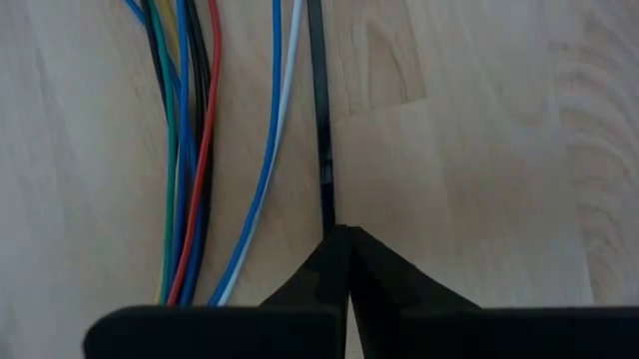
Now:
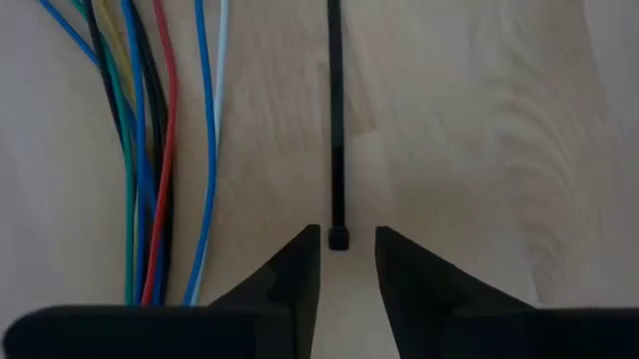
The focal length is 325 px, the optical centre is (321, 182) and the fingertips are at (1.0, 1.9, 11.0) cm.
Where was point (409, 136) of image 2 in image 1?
[462, 108]
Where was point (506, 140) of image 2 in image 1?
[571, 114]
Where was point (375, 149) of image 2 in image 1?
[424, 120]
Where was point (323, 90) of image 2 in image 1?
[372, 51]
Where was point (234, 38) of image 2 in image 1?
out of view
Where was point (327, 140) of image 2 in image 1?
[374, 106]
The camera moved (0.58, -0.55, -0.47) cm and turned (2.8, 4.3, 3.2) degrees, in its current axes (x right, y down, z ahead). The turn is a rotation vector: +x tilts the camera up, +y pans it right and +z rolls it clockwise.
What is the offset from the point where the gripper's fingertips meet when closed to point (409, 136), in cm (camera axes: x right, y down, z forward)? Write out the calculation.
Same point in image 1: (462, 108)
Lens distortion: small
With the camera's turn undone = (462, 108) rotated by (-2.8, -4.3, -3.2) degrees = (429, 120)
Disparity in x = 429 − 409 = 20 px
Pixels from centre = 429 − 321 = 108 px
Depth = (focal length × move right − pixels from centre × move ahead) ÷ disparity = (325 × 0.58 − 108 × (-0.47)) ÷ 20 = (188.5 − (-50.76)) ÷ 20 = 239.26 ÷ 20 = 12.0 cm
Right of the camera = (x − centre x) × depth ÷ focal length = (409 − 321) × 12.0 ÷ 325 = 3.2 cm
Down from the camera = (y − centre y) × depth ÷ focal length = (136 − 182) × 12.0 ÷ 325 = -1.7 cm
Offset = (right, down, depth) − fingertips = (3.2, -1.7, 12.0) − (1.0, 1.9, 11.0) = (2.2, -3.6, 1.0) cm
Between the fingers? no
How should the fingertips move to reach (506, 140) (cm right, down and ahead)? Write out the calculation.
Same point in image 1: (571, 114)
Lens distortion: small
With the camera's turn undone = (571, 114) rotated by (-2.8, -4.3, -3.2) degrees = (529, 121)
Disparity in x = 529 − 506 = 23 px
Pixels from centre = 529 − 321 = 208 px
Depth = (focal length × move right − pixels from centre × move ahead) ÷ disparity = (325 × 0.58 − 208 × (-0.47)) ÷ 23 = (188.5 − (-97.76)) ÷ 23 = 286.26 ÷ 23 = 12.4 cm
Right of the camera = (x − centre x) × depth ÷ focal length = (506 − 321) × 12.4 ÷ 325 = 7.1 cm
Down from the camera = (y − centre y) × depth ÷ focal length = (140 − 182) × 12.4 ÷ 325 = -1.6 cm
Offset = (right, down, depth) − fingertips = (7.1, -1.6, 12.4) − (1.0, 1.9, 11.0) = (6.1, -3.5, 1.4) cm
Between the fingers? no
